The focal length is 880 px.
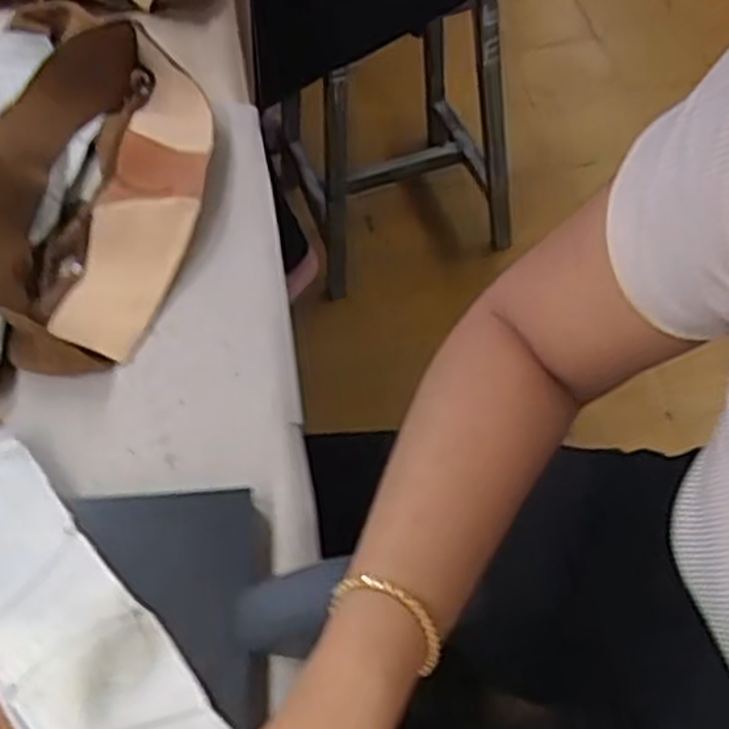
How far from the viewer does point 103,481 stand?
0.53 metres

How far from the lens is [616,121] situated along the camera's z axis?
1826mm

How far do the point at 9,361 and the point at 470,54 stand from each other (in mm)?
1272

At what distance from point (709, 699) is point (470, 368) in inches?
8.05

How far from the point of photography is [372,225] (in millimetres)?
1567

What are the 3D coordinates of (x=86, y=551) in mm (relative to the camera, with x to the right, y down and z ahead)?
(-151, 101, 472)

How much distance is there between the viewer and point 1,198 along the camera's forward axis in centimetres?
59.9

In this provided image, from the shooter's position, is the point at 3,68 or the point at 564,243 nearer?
the point at 564,243

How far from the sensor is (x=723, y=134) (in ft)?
0.89

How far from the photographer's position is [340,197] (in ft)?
5.04

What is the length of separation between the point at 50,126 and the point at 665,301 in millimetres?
559

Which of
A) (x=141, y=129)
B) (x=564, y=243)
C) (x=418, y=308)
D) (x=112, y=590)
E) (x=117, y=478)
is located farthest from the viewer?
(x=418, y=308)

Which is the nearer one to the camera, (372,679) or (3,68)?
(372,679)

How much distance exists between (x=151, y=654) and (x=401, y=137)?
1399 mm

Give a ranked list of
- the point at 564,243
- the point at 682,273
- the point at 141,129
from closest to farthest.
the point at 682,273
the point at 564,243
the point at 141,129

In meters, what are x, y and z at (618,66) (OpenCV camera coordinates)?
(0.533, -0.627, 1.880)

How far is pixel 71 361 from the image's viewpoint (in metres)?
0.56

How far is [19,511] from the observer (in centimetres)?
48.5

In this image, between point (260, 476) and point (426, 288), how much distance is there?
1050 millimetres

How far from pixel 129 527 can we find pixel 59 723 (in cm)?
11.3

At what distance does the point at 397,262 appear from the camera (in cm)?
155.9

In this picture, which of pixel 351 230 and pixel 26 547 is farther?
pixel 351 230

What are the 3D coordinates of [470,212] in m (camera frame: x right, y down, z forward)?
(0.189, -0.271, 1.583)
